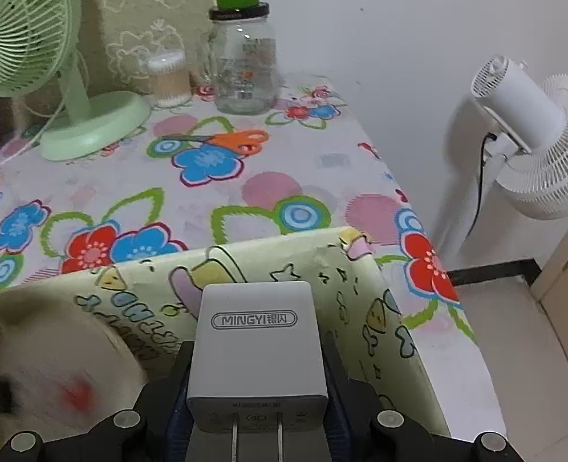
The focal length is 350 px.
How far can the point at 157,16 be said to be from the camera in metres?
0.434

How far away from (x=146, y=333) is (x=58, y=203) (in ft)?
0.839

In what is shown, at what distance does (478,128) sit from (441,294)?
1.896ft

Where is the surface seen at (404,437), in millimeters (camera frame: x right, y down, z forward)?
(28, 46, 66)

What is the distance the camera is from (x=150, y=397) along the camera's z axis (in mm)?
81

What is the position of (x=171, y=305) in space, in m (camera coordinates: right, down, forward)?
(-0.048, 0.032, 0.144)

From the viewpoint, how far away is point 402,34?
1.652 ft

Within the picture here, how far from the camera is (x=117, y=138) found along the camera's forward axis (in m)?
0.403

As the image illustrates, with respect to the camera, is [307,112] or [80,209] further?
[307,112]

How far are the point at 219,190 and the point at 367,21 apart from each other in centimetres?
39.7

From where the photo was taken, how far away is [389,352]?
0.113 m

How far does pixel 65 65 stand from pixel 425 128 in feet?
2.048

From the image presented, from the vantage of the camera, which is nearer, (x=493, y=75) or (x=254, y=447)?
(x=254, y=447)

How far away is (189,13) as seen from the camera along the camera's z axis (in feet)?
1.450

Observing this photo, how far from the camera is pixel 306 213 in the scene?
295mm

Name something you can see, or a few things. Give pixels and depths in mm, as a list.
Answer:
- white MINGYI charger [258,347]: 98 mm
- green desk fan [4,27]: 216 mm
- white floor fan [546,141]: 440 mm
- box [369,329]: 126 mm
- cotton-swab tub [166,78]: 438 mm
- floral-cloth table [203,181]: 329 mm

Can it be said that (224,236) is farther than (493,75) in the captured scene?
No

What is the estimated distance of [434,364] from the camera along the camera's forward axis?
0.647 feet
